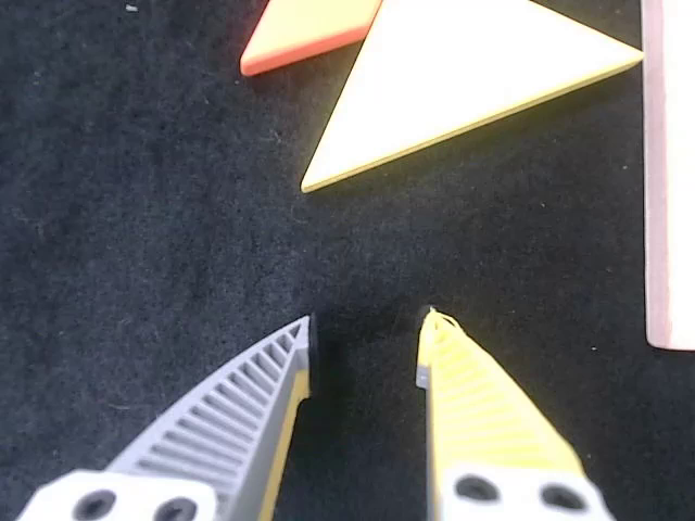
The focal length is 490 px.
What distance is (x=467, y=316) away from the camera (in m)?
0.130

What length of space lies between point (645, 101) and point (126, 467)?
14.7cm

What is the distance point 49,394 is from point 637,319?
0.502 ft

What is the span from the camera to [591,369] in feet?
0.426

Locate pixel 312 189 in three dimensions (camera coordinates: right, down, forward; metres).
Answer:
(-0.006, -0.017, 0.128)

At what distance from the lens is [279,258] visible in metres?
0.129

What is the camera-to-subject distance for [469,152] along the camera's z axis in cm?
13.1

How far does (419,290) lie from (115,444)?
0.286ft

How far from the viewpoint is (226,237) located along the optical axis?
0.129 m

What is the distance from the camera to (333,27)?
123mm

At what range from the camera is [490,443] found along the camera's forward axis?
8.6 centimetres

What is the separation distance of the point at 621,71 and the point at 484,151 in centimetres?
4.1

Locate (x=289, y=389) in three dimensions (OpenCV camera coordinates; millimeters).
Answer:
(-10, 28, 101)

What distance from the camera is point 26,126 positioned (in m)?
0.127

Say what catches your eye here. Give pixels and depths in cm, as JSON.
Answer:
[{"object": "yellow triangle", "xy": [467, 81], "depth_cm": 12.4}]
